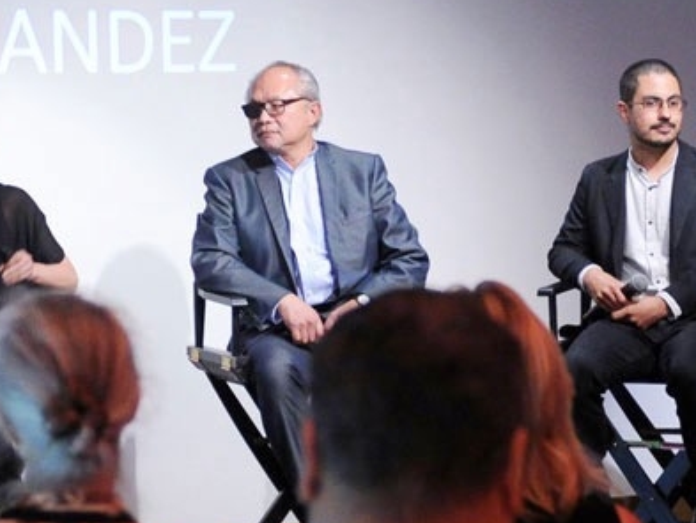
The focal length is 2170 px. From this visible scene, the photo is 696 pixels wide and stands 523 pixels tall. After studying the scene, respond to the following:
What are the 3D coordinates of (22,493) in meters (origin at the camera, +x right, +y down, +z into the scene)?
(-0.36, 0.26, 2.41)

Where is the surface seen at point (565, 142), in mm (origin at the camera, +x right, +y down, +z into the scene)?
(735, -400, 7339)

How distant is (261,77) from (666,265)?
1379mm

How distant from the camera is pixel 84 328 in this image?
2.50 metres

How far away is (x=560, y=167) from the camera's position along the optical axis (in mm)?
7326

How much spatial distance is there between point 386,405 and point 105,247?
16.7 ft

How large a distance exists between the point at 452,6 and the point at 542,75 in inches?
15.9

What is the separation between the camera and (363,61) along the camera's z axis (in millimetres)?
7031

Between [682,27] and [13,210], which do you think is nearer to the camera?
[13,210]

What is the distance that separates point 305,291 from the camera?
6.24 metres

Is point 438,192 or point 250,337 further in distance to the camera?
point 438,192

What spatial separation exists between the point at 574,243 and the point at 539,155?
2.26ft

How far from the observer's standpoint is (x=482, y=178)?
23.6 feet

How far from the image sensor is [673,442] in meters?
7.14

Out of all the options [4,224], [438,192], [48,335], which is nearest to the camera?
[48,335]

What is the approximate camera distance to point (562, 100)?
7344mm

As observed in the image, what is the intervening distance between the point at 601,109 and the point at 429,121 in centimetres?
66

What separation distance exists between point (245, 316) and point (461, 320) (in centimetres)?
438

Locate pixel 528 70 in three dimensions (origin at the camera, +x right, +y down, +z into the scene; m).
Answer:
(0.61, -0.64, 7.29)

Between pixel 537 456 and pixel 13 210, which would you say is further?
pixel 13 210

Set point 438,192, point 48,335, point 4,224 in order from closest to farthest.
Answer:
point 48,335 < point 4,224 < point 438,192

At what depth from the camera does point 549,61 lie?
24.0 ft

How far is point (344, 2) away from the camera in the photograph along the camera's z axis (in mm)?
6996
